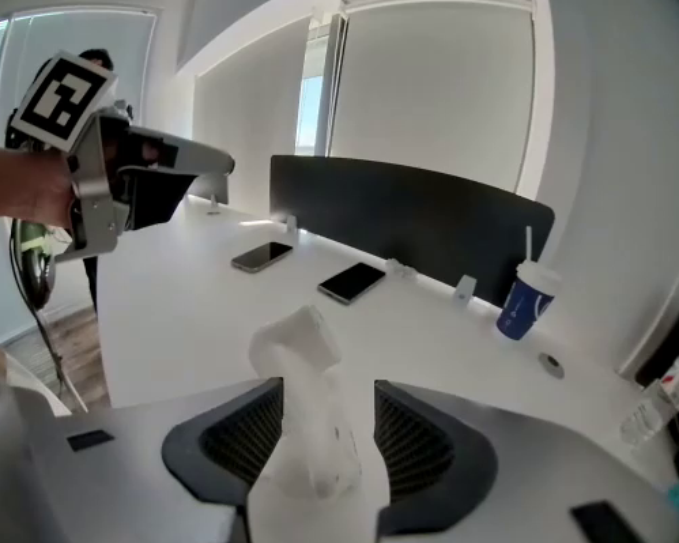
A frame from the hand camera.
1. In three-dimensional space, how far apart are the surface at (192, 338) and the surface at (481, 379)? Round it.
approximately 41 cm
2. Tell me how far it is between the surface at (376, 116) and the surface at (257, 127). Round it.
approximately 63 cm
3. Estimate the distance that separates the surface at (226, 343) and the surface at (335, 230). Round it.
approximately 44 cm
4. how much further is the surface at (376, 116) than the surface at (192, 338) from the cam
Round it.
approximately 42 cm
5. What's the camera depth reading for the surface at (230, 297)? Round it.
approximately 33 cm
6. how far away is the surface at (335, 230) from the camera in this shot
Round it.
approximately 60 cm
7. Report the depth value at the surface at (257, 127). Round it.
approximately 89 cm
